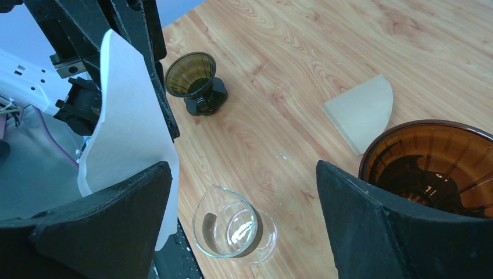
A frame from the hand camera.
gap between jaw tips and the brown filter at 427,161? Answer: approx 172 millimetres
